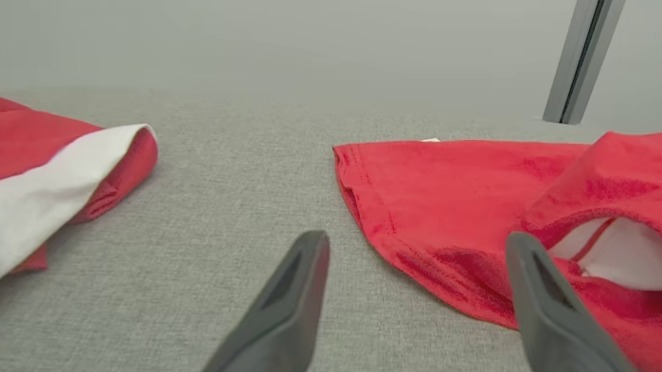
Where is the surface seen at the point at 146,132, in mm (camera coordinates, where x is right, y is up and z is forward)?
(-105, 30, 296)

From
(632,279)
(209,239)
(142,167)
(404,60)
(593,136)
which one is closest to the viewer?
(632,279)

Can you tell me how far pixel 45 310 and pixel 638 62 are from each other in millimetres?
754

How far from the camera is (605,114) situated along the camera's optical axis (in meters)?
0.686

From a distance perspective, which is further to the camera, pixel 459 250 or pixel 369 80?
pixel 369 80

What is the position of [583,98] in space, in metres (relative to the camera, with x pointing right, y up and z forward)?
(0.397, 0.142, 0.681)

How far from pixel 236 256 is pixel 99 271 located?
0.195ft

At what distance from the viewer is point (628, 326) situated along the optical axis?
16.8 cm

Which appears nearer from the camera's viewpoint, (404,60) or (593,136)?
(593,136)

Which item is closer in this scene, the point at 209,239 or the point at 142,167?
the point at 209,239

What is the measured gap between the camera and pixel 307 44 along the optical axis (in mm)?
718

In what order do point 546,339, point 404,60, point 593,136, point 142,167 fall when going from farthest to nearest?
point 404,60
point 593,136
point 142,167
point 546,339

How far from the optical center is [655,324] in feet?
0.556

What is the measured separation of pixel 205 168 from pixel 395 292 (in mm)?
157

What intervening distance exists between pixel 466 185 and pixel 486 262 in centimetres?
9.1

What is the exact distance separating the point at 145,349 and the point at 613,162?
21.7cm

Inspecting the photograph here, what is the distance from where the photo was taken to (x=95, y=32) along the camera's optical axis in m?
0.776

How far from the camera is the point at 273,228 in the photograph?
256 millimetres

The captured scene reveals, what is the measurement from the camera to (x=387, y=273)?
225 mm

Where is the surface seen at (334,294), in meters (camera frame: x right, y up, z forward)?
(0.002, -0.050, 0.215)

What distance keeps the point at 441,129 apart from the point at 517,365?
0.225 m

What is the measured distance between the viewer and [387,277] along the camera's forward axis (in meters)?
0.222

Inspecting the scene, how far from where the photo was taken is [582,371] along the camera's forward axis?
0.062 metres
